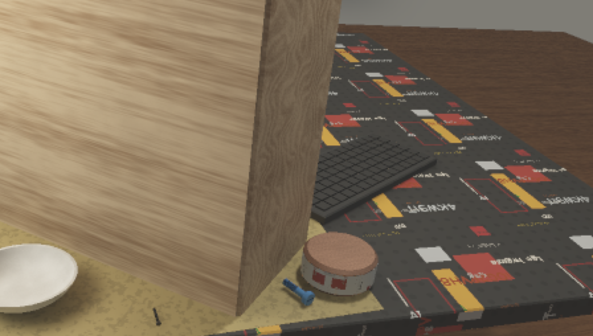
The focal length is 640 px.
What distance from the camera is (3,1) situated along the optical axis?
2.074 ft

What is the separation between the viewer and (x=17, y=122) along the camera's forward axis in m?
0.685

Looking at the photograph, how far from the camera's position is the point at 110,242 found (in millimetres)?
691

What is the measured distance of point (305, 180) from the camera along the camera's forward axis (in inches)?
28.58

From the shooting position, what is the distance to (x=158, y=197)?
63.9cm

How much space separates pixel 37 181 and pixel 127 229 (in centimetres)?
12.5

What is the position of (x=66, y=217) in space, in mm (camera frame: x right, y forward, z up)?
(-255, 706, -55)

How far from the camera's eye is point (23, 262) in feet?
2.207

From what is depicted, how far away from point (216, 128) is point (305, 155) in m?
0.148

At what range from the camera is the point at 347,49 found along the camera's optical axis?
5.443 feet

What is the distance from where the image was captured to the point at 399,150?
3.461ft

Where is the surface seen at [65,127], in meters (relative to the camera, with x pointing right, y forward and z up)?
(-0.239, 0.658, 0.042)

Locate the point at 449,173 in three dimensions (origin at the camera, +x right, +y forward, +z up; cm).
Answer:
(24.4, 103.5, -0.9)

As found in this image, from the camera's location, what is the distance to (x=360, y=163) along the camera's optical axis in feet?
3.249
